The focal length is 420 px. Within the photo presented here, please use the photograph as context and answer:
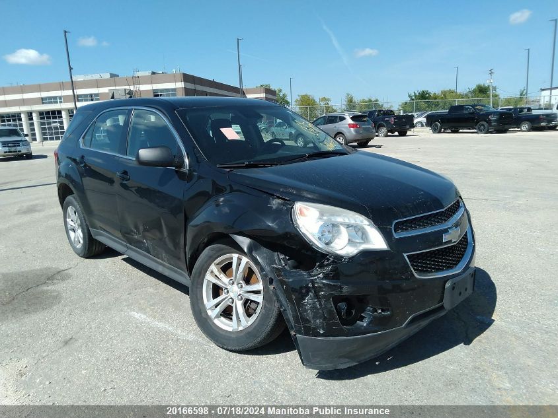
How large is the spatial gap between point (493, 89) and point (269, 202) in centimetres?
8387

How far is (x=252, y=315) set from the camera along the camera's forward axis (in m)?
2.95

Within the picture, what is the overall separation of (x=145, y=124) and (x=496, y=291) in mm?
3530

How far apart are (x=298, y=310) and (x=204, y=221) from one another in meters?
0.96

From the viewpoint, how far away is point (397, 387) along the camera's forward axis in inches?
101

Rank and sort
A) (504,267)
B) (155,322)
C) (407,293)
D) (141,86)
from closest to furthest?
(407,293)
(155,322)
(504,267)
(141,86)

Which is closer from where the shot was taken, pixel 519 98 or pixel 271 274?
pixel 271 274

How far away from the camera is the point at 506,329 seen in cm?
319

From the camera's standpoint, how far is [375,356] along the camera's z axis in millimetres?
2522

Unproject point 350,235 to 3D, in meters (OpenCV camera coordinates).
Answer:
(0.42, 0.15, 2.49)

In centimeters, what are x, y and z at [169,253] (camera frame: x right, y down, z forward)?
(-90, 36, 350)

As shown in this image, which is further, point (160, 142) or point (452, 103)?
point (452, 103)

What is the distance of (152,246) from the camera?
3698 mm

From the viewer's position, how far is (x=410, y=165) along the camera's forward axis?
12.3ft

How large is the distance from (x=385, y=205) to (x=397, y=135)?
95.6 feet

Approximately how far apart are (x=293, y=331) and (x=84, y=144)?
354 cm

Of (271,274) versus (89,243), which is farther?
(89,243)

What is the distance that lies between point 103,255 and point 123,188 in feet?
5.59

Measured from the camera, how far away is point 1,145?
20676 millimetres

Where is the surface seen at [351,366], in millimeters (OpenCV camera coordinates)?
(452, 982, 2651)

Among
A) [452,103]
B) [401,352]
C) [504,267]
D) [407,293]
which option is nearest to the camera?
[407,293]

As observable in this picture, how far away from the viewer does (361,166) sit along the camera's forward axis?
3.38 m

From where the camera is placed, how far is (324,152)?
150 inches
